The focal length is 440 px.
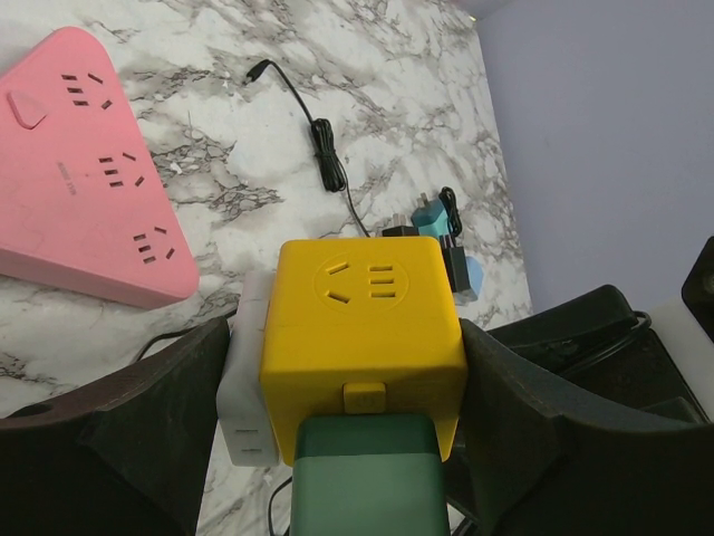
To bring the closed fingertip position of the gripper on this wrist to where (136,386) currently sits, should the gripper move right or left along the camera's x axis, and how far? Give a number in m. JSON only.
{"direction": "left", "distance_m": 0.039}

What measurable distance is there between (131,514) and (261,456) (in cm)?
6.3

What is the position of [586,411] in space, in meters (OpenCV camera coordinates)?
(0.038, 0.023, 0.073)

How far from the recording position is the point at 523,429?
83 mm

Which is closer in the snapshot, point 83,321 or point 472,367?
point 472,367

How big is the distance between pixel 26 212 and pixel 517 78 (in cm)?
80.4

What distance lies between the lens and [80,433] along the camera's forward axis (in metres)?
0.07

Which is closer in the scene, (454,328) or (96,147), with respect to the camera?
(454,328)

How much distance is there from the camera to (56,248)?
0.627ft

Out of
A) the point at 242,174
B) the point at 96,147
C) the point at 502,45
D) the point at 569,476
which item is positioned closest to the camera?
the point at 569,476

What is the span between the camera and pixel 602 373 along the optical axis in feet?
0.64

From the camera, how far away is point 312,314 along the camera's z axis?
131mm

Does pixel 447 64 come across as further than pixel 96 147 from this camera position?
Yes

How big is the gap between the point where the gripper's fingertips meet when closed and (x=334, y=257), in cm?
2.4

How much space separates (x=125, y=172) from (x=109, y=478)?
19.4 centimetres

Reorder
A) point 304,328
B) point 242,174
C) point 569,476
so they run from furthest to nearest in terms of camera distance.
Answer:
point 242,174, point 304,328, point 569,476

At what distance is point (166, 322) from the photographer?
26.8cm

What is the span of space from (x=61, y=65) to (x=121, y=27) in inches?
3.23

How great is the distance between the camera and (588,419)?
6.7cm

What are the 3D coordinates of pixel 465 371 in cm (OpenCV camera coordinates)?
(2.9, 2.7, 12.0)

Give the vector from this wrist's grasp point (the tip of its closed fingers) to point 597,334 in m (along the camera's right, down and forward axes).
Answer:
(0.113, 0.009, 0.047)

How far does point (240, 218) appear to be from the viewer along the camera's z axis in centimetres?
32.2

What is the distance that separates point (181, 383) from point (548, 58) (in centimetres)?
84.0

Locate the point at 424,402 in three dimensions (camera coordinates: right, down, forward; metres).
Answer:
(0.019, 0.037, 0.127)

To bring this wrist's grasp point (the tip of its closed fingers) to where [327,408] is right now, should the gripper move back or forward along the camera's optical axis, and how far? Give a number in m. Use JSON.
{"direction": "back", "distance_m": 0.022}

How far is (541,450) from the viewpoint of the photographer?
0.07 meters

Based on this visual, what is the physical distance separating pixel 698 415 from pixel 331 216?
0.995 feet
